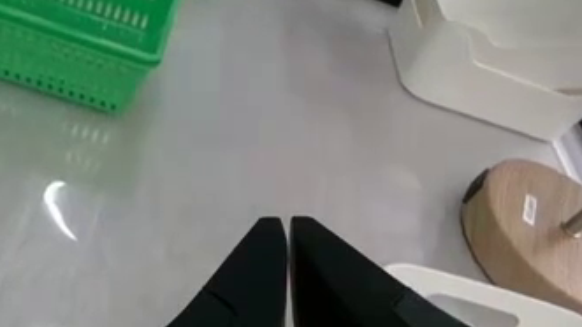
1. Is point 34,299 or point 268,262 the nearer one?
Point 268,262.
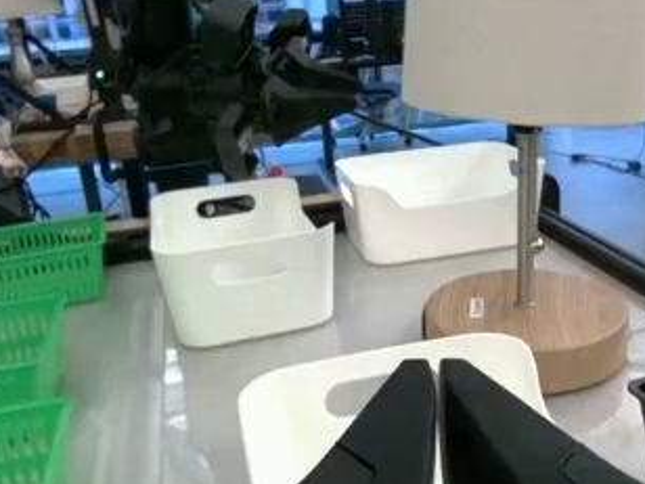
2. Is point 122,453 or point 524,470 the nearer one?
Point 524,470.
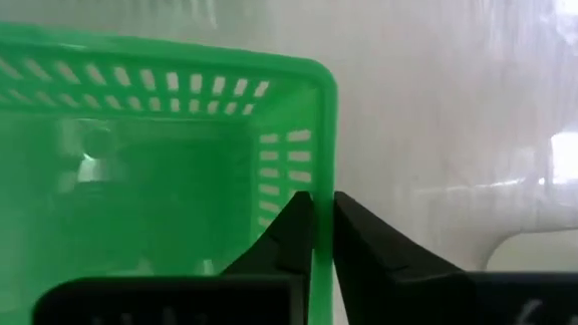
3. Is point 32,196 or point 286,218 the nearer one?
Point 286,218.
